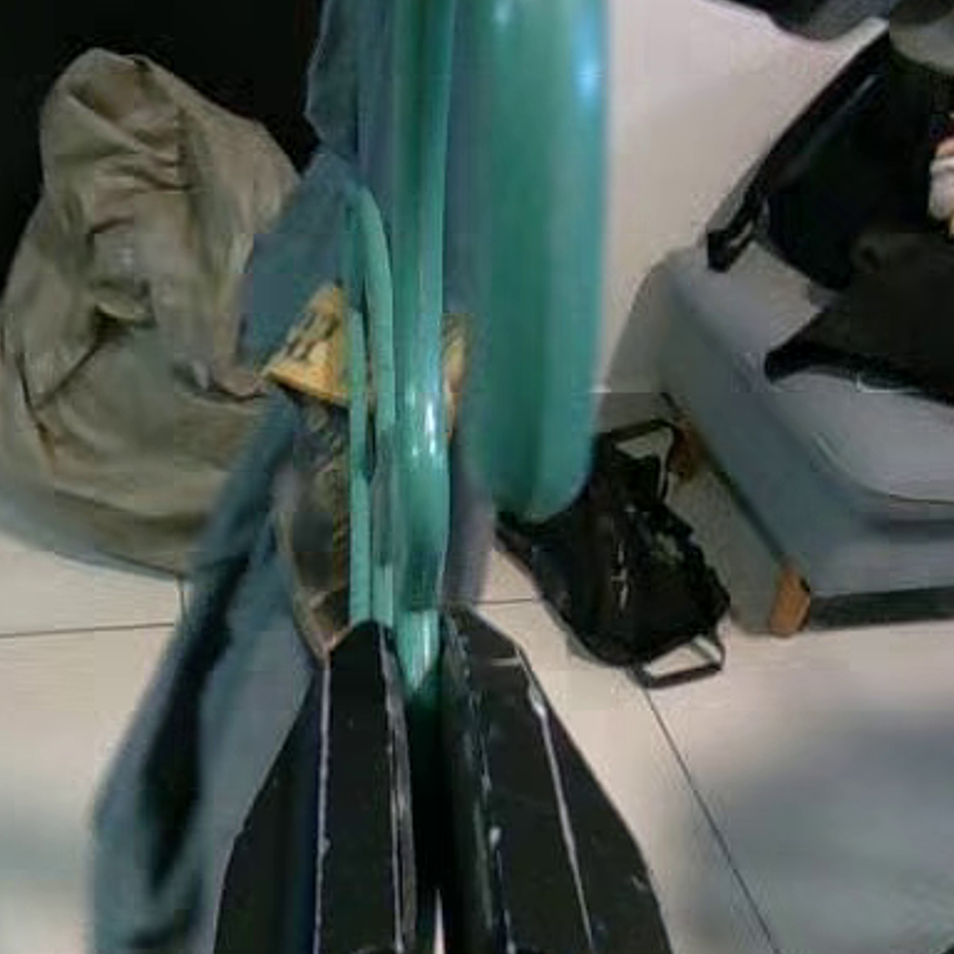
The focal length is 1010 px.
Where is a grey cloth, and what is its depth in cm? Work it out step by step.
Pixel: (110, 386)
Endpoints: (70, 525), (202, 97)
Apparent size = sqrt((202 - 70)^2 + (525 - 97)^2) = 448 px
Physical size: about 49.5 cm
Depth = focal length * physical size / apparent size = 1010 * 49.5 / 448 = 111.6 cm
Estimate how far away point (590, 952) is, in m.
0.065
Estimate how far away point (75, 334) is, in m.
1.078
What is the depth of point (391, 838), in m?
0.072
